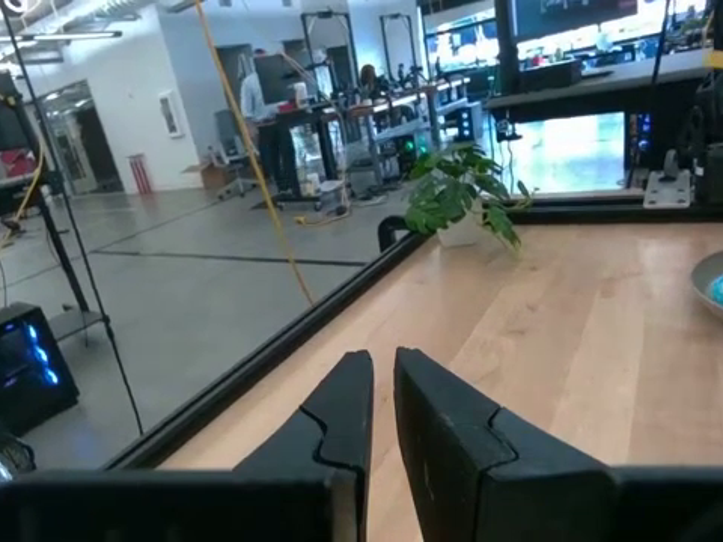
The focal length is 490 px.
Between the spot at pixel (57,303) and the spot at pixel (308,85), the object deeper in the scene is the spot at pixel (308,85).
The spot at pixel (61,35) is at a depth of 4.2 m.
The photo places the spot at pixel (589,152) at a depth of 3.3 m.
The vector from the spot at pixel (589,152) to the spot at pixel (61,35) has a length of 4.5 m.
Seen from the camera, of the spot at pixel (392,76) and the spot at pixel (262,431) the further one is the spot at pixel (392,76).
Judging by eye, the spot at pixel (237,342) is 2.0 m from the camera.
